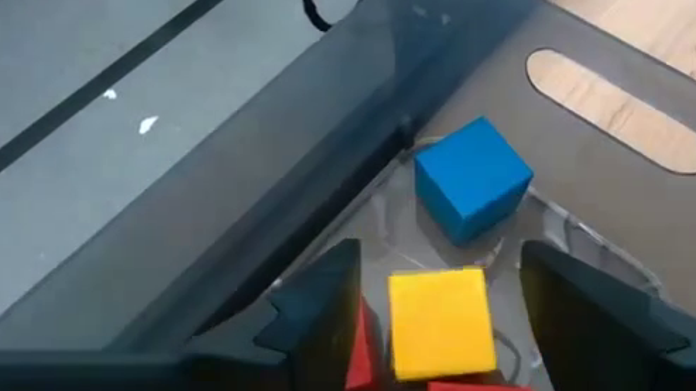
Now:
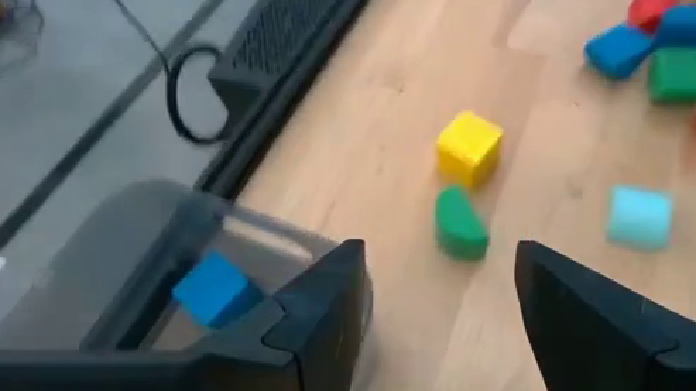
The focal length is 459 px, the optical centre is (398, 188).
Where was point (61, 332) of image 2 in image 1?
[265, 165]
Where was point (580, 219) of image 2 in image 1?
out of view
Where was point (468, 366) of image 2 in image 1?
out of view
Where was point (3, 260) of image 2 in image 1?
[114, 93]
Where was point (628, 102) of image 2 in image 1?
out of view
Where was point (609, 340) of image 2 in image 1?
on the gripper
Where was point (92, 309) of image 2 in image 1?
[301, 148]
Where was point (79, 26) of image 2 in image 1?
out of view
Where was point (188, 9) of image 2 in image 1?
out of view
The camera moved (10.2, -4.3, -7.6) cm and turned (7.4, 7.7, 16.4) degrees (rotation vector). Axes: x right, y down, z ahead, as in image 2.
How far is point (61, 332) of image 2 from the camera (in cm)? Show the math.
Match in image 1: (265, 165)
Lens distortion: small
With the camera's turn undone = (265, 165) rotated by (-7.4, -7.7, -16.4) degrees = (202, 274)
Disparity in x = 202 - 61 = 141 px
Pixels from centre = 202 - 398 = -196 px
Depth = (focal length · move right - pixels from centre · move ahead) / disparity = (459 · 10.2 - (-196) · (-7.6)) / 141 = (4681.8 - 1489.6) / 141 = 3192.2 / 141 = 22.6 cm
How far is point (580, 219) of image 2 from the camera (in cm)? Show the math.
Match in image 1: out of view, so can't triangulate
Estimated depth ≈ 27.3 cm
